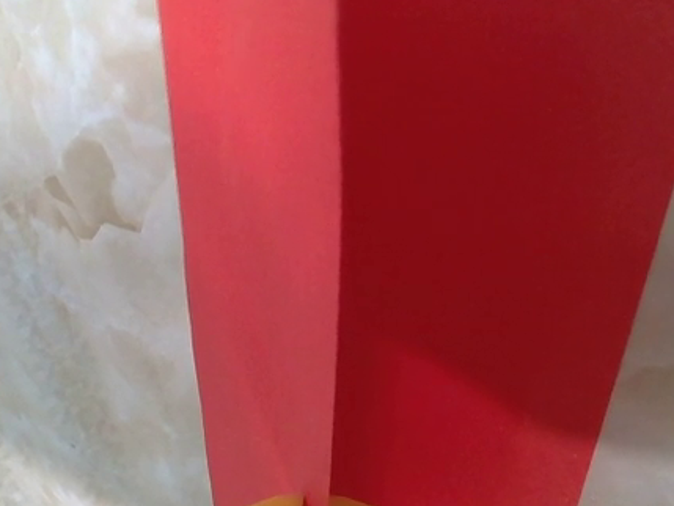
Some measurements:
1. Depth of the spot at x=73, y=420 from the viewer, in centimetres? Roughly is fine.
23 cm.
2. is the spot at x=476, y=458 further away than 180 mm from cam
Nope.
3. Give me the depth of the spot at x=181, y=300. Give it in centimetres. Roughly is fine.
16 cm.
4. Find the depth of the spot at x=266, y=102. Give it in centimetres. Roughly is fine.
11 cm.
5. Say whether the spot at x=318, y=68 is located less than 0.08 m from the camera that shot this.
Nope.
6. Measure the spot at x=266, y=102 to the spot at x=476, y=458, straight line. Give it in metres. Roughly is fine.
0.07 m.
